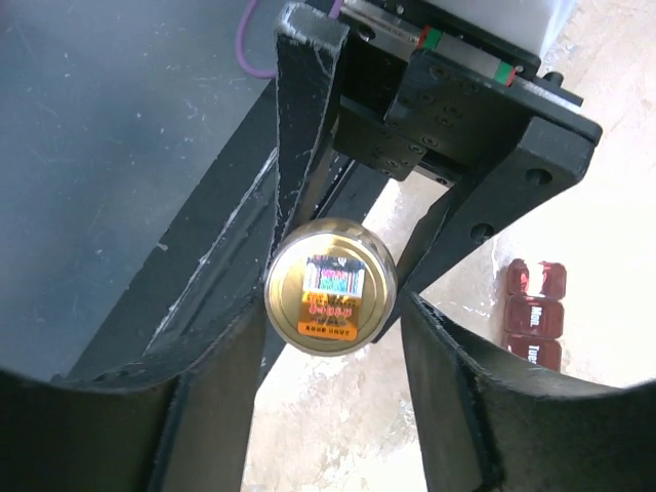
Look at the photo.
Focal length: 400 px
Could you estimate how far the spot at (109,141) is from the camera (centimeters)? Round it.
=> 40 cm
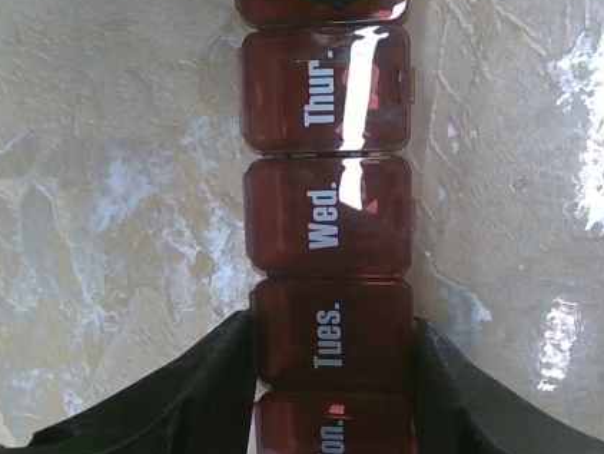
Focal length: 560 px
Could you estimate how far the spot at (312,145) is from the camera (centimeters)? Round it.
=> 13 cm
